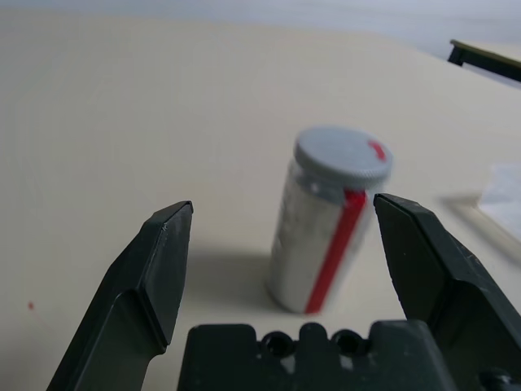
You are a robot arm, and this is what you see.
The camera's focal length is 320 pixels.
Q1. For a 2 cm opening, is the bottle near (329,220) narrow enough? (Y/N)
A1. N.

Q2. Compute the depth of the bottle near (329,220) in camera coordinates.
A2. 16 cm.

